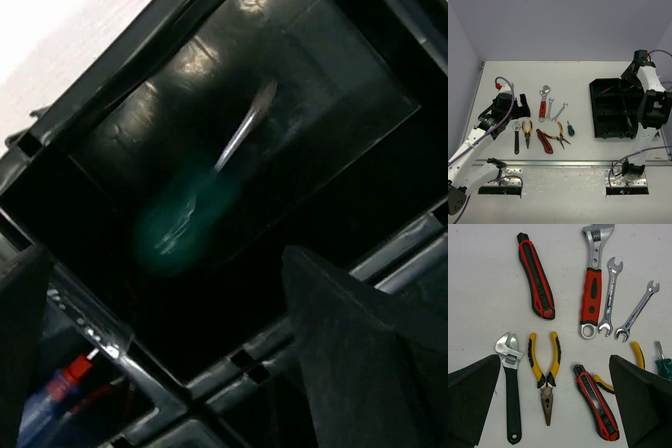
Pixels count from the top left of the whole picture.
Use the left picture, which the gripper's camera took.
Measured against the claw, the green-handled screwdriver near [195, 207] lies right.
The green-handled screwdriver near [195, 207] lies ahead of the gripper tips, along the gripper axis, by six centimetres.
